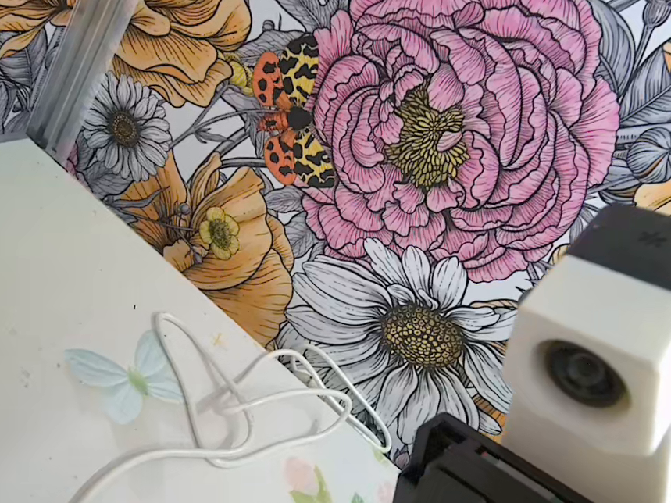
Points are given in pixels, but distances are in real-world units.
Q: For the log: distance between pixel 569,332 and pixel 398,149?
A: 20.4 inches.
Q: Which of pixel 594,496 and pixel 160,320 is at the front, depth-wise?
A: Pixel 594,496.
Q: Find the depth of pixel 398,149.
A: 24.2 inches.
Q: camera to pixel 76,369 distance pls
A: 18.7 inches.
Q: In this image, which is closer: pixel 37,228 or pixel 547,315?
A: Pixel 547,315.
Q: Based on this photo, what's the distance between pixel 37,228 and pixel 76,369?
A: 6.6 inches.
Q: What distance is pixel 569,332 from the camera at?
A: 4.4 inches.
